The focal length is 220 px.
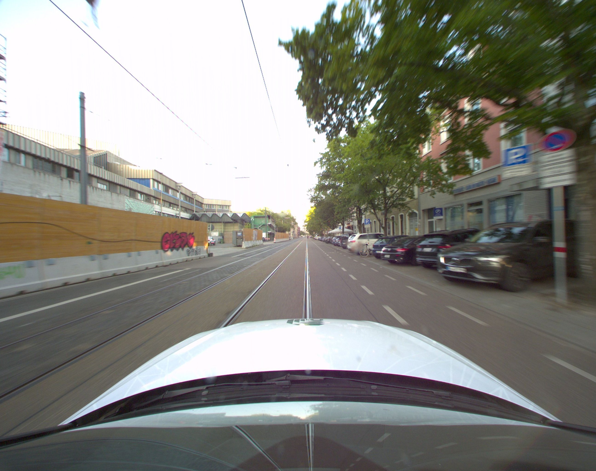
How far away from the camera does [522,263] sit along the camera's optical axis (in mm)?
5753

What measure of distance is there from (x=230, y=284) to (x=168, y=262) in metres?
8.88

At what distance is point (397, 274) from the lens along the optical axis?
896 centimetres

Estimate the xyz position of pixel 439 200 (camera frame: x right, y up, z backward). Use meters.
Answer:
(10.82, 2.62, -17.53)

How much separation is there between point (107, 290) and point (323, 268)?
7950 mm

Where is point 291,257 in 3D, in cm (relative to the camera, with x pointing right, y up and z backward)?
(-76, -168, -1607)

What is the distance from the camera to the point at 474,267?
5.84 m

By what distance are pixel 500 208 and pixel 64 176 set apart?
42515 millimetres

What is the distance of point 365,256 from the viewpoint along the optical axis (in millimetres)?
16608

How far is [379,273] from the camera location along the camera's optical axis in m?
9.19

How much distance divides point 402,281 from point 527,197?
345 inches

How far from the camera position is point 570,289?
5039mm

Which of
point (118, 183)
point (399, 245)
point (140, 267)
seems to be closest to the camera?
point (399, 245)

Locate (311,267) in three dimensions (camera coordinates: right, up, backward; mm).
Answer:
(443, -1602, -10934)

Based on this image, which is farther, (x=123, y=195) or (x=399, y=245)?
(x=123, y=195)

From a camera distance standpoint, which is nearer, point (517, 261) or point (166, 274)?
point (517, 261)

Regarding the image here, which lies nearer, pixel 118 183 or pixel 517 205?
pixel 517 205

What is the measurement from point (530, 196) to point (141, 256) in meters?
19.6

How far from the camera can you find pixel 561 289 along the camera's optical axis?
5.30 meters

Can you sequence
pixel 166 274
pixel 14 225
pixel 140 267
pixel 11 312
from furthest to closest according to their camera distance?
pixel 140 267 > pixel 166 274 > pixel 14 225 > pixel 11 312

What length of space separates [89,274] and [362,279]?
34.9 ft

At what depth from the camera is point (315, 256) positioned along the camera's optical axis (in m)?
16.8

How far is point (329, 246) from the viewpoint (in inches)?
1303
